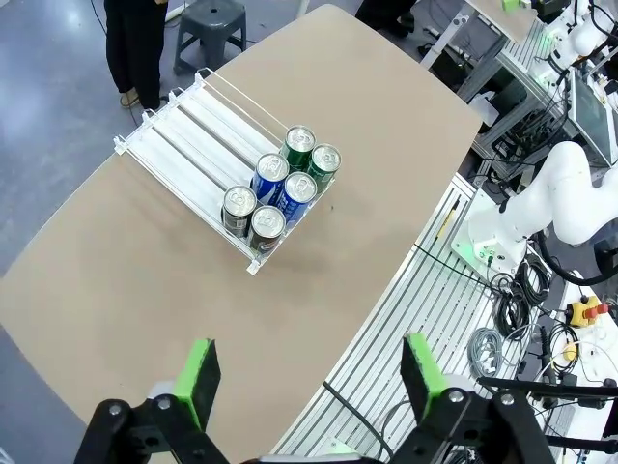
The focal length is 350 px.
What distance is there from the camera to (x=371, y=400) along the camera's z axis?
0.732m

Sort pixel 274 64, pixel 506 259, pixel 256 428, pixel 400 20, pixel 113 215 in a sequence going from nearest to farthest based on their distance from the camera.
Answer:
pixel 256 428 < pixel 113 215 < pixel 274 64 < pixel 506 259 < pixel 400 20

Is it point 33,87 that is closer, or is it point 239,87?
point 239,87

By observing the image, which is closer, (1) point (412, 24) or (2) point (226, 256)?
(2) point (226, 256)

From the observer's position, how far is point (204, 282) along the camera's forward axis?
59.3 centimetres

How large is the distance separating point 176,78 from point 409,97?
4.727 feet

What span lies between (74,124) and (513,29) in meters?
2.238

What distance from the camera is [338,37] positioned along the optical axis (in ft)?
2.830

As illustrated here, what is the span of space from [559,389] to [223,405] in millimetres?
684

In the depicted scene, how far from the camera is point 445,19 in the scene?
2.593 m

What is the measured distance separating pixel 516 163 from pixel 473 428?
2.185 m

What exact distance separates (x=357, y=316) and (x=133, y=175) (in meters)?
0.513

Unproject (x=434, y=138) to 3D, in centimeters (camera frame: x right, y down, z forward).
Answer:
(31.9, -24.7, 83.4)

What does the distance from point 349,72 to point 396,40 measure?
1867 millimetres

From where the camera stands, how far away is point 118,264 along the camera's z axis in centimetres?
55.9

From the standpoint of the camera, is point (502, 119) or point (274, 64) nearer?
point (274, 64)

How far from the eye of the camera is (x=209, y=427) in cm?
51.9

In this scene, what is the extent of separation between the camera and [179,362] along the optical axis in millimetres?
541

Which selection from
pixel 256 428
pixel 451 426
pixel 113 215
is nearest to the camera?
pixel 451 426

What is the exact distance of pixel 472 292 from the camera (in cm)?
89.1

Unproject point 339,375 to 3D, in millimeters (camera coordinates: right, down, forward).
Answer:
(65, 312, 726)

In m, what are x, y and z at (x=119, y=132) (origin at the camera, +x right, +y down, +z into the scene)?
(-0.977, -0.519, 1.541)

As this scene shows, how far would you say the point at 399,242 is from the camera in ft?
2.352
